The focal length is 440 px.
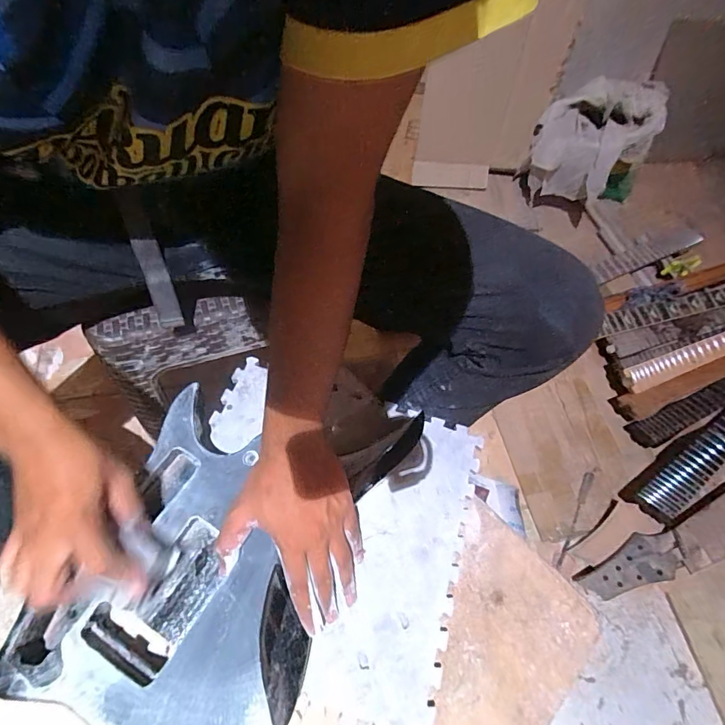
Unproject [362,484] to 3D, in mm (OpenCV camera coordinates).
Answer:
(0, 127, 458)

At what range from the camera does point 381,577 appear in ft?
1.458

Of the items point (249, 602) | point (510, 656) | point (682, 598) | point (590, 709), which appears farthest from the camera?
point (682, 598)

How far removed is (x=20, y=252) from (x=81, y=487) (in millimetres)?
231

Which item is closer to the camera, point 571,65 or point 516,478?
point 516,478

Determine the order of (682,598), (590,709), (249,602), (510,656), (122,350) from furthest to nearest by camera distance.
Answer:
(682,598)
(590,709)
(122,350)
(510,656)
(249,602)

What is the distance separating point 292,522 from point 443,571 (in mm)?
172

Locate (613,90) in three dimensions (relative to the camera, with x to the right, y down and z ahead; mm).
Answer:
(624, -677, 1099)

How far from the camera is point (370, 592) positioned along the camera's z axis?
0.436 metres

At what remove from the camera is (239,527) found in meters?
0.396

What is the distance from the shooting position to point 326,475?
0.420 m

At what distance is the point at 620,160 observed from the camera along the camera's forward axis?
44.78 inches

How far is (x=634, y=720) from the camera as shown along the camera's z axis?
0.730 m

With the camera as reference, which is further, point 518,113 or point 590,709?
point 518,113

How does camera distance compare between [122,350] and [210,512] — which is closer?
[210,512]

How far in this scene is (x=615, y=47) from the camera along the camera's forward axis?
42.37 inches

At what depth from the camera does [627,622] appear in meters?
0.800

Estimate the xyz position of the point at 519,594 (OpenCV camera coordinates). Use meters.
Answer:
(0.162, 0.239, 0.455)

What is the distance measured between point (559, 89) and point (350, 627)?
128.1cm

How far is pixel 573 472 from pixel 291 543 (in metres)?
0.734

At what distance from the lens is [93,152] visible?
345 mm

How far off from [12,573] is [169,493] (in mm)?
134

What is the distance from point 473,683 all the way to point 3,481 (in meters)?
0.516
